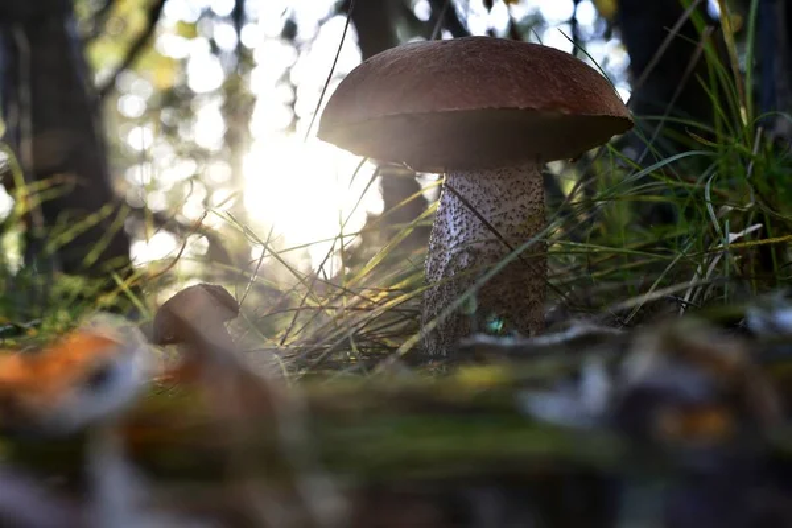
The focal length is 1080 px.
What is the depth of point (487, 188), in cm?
43.1
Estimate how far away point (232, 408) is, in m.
0.224
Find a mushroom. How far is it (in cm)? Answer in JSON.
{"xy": [477, 156], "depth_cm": 43.3}
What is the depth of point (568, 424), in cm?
22.5
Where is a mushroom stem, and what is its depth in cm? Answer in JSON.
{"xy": [483, 251], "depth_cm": 41.9}
